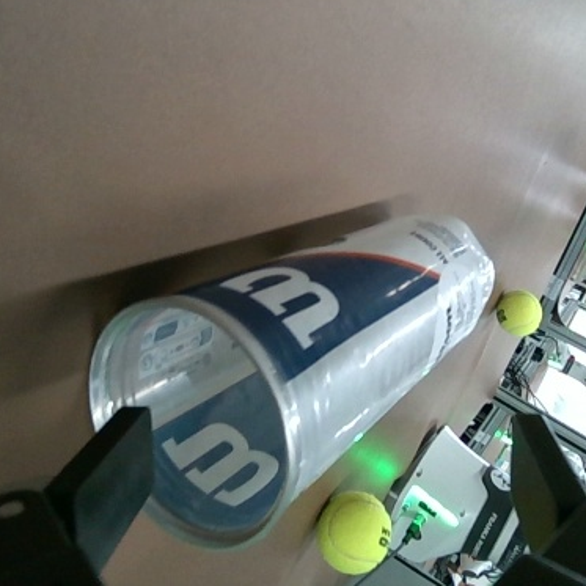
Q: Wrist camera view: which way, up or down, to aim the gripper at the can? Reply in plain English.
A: In the gripper's camera frame, the direction toward the can is up.
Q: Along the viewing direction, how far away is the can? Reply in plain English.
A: The can appears at a camera distance of 164 millimetres.
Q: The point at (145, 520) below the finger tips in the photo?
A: Yes.
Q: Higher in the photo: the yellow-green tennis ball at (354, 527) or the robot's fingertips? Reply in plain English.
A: The robot's fingertips are higher in the photo.
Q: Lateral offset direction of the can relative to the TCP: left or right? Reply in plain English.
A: Relative to the gripper, the can is on the left.
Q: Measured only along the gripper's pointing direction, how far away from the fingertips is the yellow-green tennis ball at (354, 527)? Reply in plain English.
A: Looking down the gripper's axis, the fingertips are behind the yellow-green tennis ball at (354, 527) by 334 millimetres.
